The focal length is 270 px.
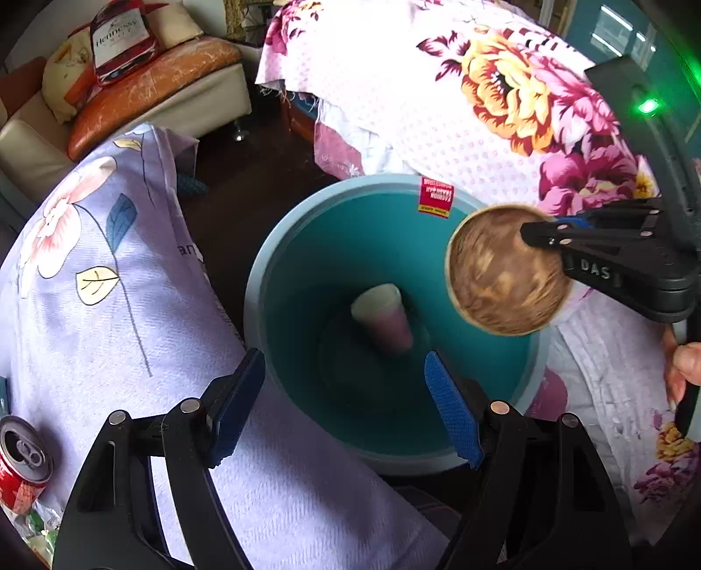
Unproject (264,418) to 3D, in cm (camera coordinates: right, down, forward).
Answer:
(-3.4, 5.8, 10.4)

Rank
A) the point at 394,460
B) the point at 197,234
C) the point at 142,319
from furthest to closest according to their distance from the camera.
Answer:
the point at 197,234 → the point at 394,460 → the point at 142,319

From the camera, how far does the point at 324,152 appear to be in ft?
1.593

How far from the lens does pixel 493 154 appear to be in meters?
0.215

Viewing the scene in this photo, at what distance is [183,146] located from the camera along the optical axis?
0.278 meters

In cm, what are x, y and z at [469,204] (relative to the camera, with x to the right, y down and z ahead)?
(11.1, -7.1, 21.3)

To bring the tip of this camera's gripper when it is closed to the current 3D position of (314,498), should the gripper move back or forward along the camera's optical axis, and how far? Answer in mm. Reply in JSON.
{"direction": "back", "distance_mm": 45}

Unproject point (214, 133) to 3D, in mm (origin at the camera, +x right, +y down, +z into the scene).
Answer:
(-531, -630, 893)

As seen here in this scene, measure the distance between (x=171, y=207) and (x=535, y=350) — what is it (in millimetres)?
326

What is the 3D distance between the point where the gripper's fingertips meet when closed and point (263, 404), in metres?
0.045

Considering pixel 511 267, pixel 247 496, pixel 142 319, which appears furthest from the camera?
pixel 511 267

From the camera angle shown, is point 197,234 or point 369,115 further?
point 197,234

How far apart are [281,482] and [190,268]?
0.150 meters

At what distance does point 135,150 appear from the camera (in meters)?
0.190

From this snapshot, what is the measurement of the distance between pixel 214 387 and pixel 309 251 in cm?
17.1

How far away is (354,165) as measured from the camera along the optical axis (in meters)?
0.449

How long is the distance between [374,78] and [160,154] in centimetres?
26.3

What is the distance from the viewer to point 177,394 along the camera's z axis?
99 mm

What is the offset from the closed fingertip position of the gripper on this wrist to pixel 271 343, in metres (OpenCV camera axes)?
(-0.049, 0.005, 0.046)

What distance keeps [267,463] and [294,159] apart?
93.9 cm

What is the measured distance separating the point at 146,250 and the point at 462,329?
0.318 meters

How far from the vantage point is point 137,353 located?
0.105m

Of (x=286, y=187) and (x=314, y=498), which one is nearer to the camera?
(x=314, y=498)

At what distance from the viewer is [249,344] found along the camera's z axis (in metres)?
0.162

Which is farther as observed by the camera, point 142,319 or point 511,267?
point 511,267

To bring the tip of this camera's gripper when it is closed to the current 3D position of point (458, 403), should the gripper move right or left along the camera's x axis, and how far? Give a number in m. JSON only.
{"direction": "right", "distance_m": 0.037}

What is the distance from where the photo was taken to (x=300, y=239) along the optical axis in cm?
21.6
